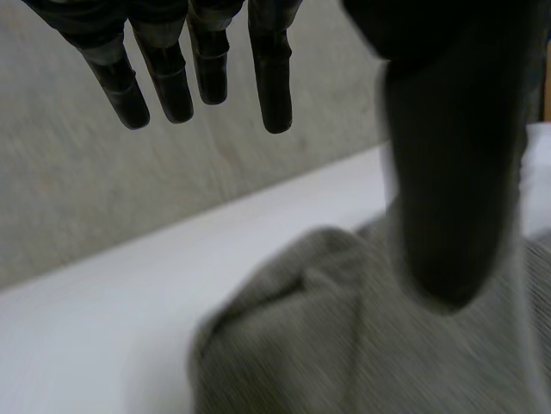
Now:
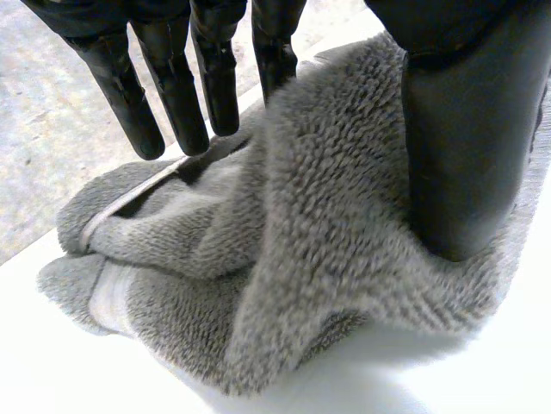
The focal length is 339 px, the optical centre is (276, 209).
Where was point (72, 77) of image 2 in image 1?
[168, 137]
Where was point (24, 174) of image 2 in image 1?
[108, 201]
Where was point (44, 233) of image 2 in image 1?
[106, 249]
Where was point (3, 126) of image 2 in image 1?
[108, 163]
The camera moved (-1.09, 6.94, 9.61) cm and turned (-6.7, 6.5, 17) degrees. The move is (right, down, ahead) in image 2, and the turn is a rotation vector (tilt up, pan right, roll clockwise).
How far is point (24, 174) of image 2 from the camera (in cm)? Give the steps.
Match in image 1: (108, 201)
Lens distortion: small
Without the rotation = (108, 201) rotated by (6.7, -6.5, -17) degrees = (57, 219)
Shift in y = 219 - 174 = 45 px
Pixels from centre = 219 - 209 = 10 px
Depth = (focal length · move down - pixels from centre · move ahead) / shift = (339 · 6.94 - 10 · 9.61) / 45 = (2352.66 - 96.1) / 45 = 2256.56 / 45 = 50.1 cm
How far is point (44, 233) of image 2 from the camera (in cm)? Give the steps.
Match in image 1: (106, 249)
Lens distortion: small
Without the rotation = (106, 249) rotated by (6.7, -6.5, -17) degrees = (73, 267)
Shift in y = 267 - 233 = 34 px
Pixels from centre = 267 - 209 = 58 px
Depth = (focal length · move down - pixels from centre · move ahead) / shift = (339 · 6.94 - 58 · 9.61) / 34 = (2352.66 - 557.38) / 34 = 1795.28 / 34 = 52.8 cm
